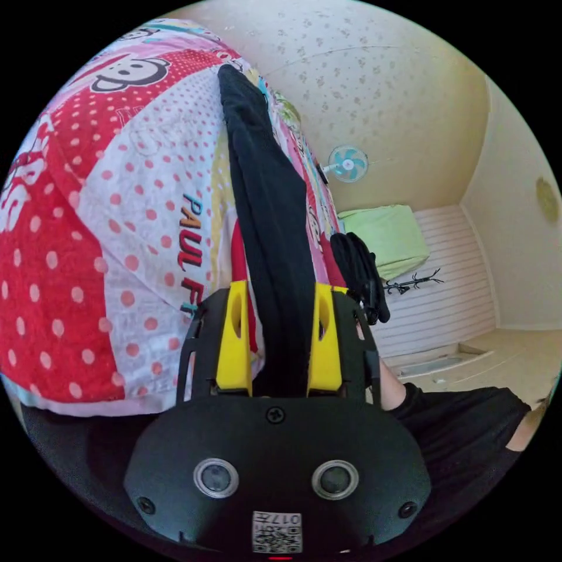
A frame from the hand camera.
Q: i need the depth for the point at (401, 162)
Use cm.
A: 115.8 cm.
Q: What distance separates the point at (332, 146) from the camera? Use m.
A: 1.102 m.
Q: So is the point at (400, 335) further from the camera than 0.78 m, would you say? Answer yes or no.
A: Yes.
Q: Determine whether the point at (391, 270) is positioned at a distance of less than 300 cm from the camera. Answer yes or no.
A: Yes.
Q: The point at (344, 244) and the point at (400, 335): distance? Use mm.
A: 2033 mm.
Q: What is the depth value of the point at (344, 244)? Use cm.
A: 57.1 cm.
